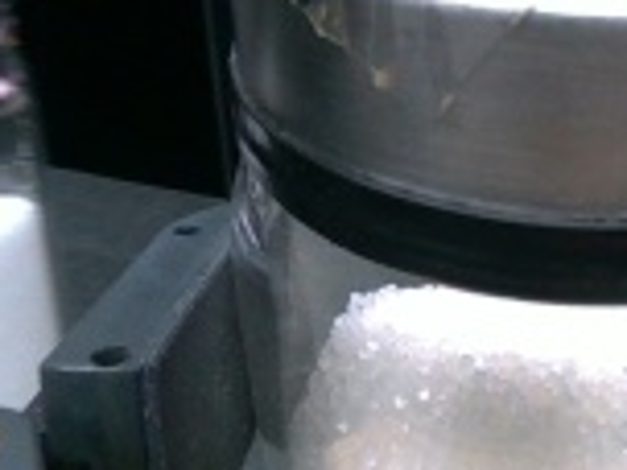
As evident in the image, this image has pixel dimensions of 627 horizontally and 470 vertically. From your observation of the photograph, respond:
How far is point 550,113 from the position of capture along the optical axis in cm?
5.0

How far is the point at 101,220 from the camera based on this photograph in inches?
14.81

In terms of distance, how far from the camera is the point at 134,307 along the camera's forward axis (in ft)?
0.267

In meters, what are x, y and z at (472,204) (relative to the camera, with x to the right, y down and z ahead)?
(0.010, -0.002, 0.055)

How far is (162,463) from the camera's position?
75 millimetres

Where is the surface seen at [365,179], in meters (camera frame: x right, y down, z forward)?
(0.004, -0.004, 0.058)

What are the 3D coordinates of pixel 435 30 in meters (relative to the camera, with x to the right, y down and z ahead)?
(0.007, -0.012, 0.050)

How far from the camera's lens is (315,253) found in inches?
2.56

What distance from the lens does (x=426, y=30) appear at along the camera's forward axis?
5.0 centimetres

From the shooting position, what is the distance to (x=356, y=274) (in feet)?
0.207

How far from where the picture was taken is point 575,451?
63 mm

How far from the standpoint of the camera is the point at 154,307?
0.265 feet
